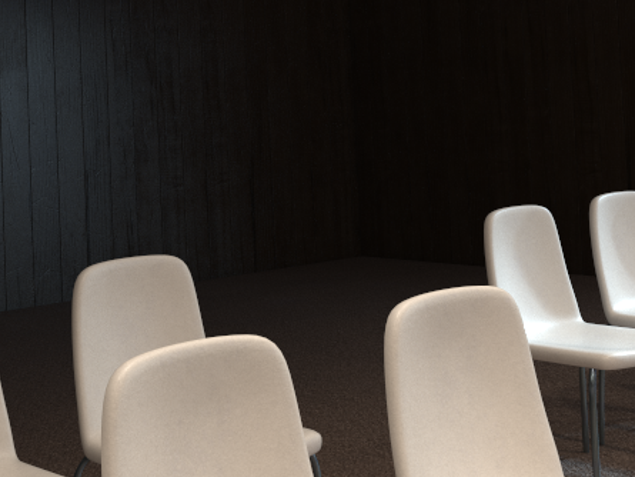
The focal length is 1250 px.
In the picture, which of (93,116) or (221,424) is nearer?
(221,424)

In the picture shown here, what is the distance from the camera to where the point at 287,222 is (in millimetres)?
10324

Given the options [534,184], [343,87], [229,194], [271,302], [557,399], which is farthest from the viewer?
[343,87]

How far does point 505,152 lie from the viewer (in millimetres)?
9496

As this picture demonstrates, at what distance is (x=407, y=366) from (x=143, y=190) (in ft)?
23.4

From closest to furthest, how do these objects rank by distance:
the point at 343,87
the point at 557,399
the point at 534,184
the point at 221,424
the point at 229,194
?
the point at 221,424 < the point at 557,399 < the point at 534,184 < the point at 229,194 < the point at 343,87

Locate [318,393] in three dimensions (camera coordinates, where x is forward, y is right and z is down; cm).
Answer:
(581, 1, 68)

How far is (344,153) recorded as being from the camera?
10.7 metres

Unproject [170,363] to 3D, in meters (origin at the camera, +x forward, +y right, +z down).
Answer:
(2.10, -0.24, 0.20)

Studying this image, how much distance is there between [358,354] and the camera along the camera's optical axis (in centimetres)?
663

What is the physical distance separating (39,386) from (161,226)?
338cm

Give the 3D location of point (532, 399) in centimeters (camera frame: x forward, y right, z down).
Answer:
(266, 44, 32)

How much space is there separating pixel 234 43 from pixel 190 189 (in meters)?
1.22

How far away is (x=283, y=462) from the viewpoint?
2230 mm

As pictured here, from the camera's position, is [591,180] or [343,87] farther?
[343,87]

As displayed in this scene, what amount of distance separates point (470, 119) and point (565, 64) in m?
1.03

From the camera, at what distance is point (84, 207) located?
910cm

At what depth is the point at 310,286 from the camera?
9.20m

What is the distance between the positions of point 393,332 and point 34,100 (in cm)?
678

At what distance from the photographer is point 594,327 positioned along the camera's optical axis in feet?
14.6

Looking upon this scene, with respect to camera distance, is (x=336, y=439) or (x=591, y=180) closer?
(x=336, y=439)

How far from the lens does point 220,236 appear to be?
9.89 metres

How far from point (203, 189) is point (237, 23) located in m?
1.35
